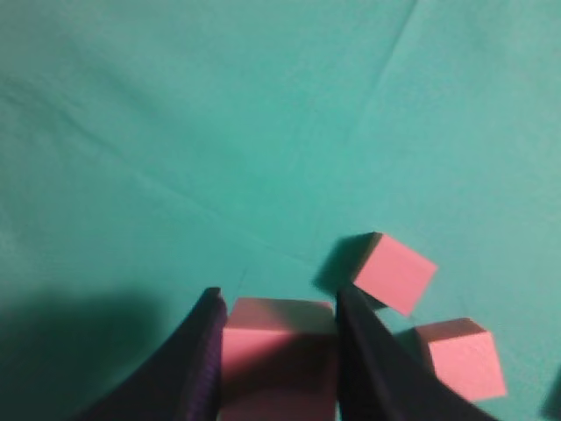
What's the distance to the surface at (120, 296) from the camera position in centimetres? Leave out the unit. 25.3
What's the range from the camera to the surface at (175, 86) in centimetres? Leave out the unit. 26.2
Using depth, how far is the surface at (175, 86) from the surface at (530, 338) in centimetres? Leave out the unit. 24.8
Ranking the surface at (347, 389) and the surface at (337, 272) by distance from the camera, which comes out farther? surface at (337, 272)
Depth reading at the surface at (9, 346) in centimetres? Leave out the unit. 25.7
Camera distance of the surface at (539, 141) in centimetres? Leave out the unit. 24.2
